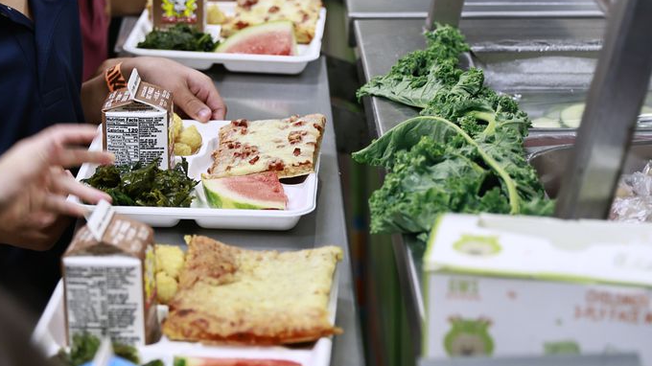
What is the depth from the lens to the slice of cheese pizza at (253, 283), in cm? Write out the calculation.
Edge pixels: (166, 317), (338, 331)
True span parallel to the image plane ≈ 32.4 cm
Span in the image = sqrt((338 - 166)^2 + (331 - 317)^2) = 173 px
Focal length ≈ 910 px
Distance from the camera = focal length * true span / span in the image = 910 * 32.4 / 173 = 170.4 cm
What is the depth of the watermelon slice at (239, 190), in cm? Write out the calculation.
Edge pixels: (203, 190), (284, 190)
True span parallel to the image plane ≈ 18.8 cm
Span in the image = 284 - 203 = 81 px
Distance from the camera = focal length * true span / span in the image = 910 * 18.8 / 81 = 211.2 cm
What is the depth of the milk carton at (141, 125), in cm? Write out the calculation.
Edge pixels: (135, 68), (135, 164)
True span parallel to the image plane ≈ 23.0 cm
Span in the image = 164 - 68 = 96 px
Distance from the camera = focal length * true span / span in the image = 910 * 23.0 / 96 = 218.0 cm
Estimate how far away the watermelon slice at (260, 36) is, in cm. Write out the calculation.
Edge pixels: (215, 50), (295, 49)
True span parallel to the image plane ≈ 27.3 cm
Span in the image = sqrt((295 - 215)^2 + (50 - 49)^2) = 80 px
Distance from the camera = focal length * true span / span in the image = 910 * 27.3 / 80 = 310.5 cm
